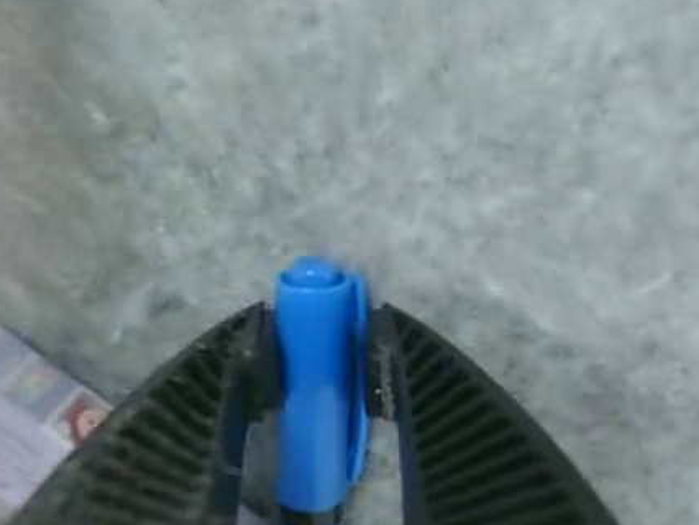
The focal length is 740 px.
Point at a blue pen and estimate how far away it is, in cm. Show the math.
Location: (320, 381)
Edge pixels: (278, 447), (366, 446)
Apparent span = √((366 − 278)² + (447 − 446)²) = 88 px
Physical span ≈ 1.5 cm
Distance from the camera = focal length × physical span ÷ apparent span = 740 × 1.5 ÷ 88 = 12.6 cm
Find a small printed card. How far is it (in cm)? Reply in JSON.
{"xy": [4, 409], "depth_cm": 11.5}
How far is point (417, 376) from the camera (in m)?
0.11
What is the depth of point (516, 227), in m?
0.12
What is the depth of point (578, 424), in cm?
12.5
